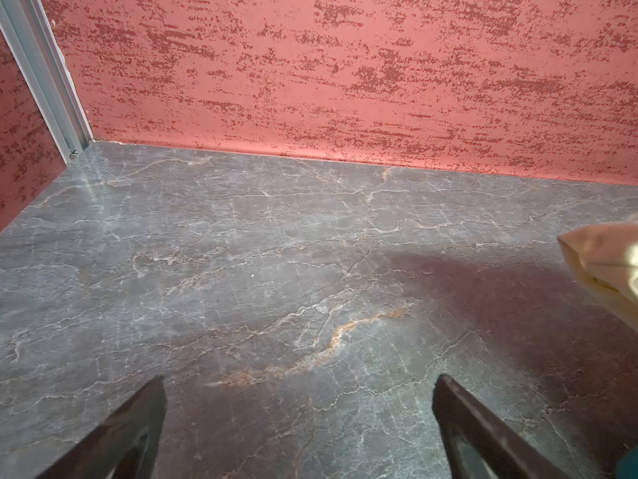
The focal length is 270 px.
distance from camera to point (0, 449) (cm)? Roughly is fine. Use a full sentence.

The distance between the lens and point (0, 449) is 14 centimeters.

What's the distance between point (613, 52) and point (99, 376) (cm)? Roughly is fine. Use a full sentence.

The vector from point (613, 52) to point (99, 376) has a length of 68 centimeters.

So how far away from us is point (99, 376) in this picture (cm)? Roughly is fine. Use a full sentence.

Along the camera's viewing axis, point (99, 376) is 17 centimeters out.

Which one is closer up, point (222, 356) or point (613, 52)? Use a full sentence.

Comparing point (222, 356) with point (613, 52), the nearer to the camera is point (222, 356).

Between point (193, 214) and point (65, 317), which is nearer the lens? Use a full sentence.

The nearer to the camera, of point (65, 317) and point (193, 214), is point (65, 317).

